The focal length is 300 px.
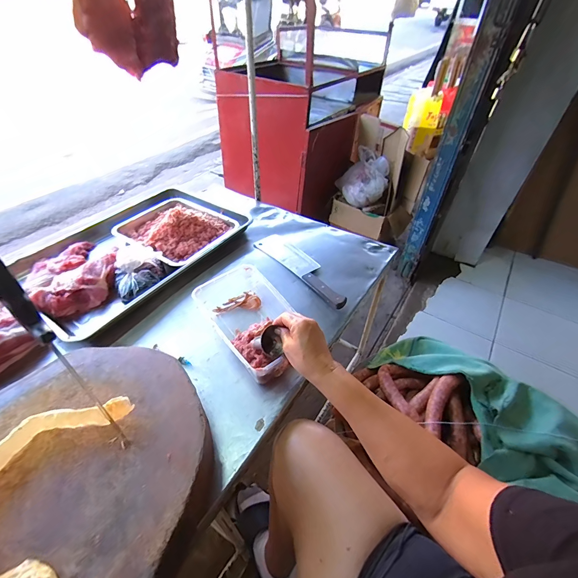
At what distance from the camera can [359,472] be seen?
508 mm

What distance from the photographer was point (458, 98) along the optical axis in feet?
3.972

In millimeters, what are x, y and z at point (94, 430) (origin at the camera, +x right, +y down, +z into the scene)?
(-276, 200, 430)

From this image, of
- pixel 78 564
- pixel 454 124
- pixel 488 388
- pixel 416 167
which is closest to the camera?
pixel 78 564

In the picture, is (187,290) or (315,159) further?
(315,159)

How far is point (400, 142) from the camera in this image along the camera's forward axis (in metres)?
1.518

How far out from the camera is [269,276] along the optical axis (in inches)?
32.35

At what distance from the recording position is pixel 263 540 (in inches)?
28.28

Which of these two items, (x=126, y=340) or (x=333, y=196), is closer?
(x=126, y=340)

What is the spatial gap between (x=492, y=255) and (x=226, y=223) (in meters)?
1.753

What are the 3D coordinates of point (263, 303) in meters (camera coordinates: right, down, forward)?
(-0.061, 0.035, 0.718)

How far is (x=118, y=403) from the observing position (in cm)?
43.0

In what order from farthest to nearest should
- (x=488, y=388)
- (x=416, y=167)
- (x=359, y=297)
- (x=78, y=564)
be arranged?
(x=416, y=167), (x=359, y=297), (x=488, y=388), (x=78, y=564)

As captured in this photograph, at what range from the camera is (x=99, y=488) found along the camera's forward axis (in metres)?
0.379

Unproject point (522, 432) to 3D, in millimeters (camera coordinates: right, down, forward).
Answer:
(441, 272, 576)

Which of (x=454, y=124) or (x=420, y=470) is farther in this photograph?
(x=454, y=124)

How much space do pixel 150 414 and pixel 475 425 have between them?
60.5 centimetres

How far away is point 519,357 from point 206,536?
1.470m

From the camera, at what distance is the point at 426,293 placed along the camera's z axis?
1.706 metres

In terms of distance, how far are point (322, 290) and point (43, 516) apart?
0.592 meters

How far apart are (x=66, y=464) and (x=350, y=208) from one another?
1.685 m

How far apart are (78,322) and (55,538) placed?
46.2cm

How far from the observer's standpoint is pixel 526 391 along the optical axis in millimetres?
630
